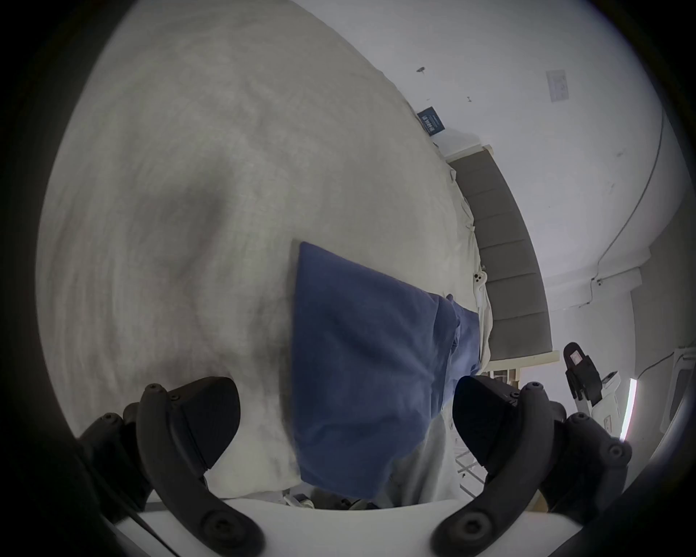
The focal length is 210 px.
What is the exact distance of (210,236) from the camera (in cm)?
8.4

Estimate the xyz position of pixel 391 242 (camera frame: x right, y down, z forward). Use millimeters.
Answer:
(48, -42, 230)

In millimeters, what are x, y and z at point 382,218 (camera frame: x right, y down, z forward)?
(38, -68, 223)

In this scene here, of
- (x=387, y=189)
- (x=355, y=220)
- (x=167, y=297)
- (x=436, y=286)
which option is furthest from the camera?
(x=436, y=286)

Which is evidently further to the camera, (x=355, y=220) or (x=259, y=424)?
(x=355, y=220)

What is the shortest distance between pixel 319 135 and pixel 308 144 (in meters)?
0.027

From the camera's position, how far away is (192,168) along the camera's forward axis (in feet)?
0.249

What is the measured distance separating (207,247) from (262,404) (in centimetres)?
8.5

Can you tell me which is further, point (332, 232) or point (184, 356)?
point (332, 232)

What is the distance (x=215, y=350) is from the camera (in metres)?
0.078

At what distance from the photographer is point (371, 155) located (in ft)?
0.769

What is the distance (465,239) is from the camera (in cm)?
65.9

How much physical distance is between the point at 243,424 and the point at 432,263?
13.46 inches

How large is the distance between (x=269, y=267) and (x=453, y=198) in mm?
795

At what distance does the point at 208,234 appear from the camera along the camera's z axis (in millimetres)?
83

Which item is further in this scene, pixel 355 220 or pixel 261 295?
pixel 355 220

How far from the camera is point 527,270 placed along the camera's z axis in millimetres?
629

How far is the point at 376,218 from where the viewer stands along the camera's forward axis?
0.212 meters

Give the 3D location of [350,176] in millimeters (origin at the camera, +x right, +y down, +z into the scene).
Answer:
(2, -102, 188)

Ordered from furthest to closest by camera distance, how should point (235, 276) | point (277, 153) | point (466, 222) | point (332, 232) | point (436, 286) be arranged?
point (466, 222) > point (436, 286) > point (332, 232) > point (277, 153) > point (235, 276)

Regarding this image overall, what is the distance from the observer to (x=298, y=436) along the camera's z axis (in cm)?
9.7

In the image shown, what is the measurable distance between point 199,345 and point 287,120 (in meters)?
0.171

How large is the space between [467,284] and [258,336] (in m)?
0.639
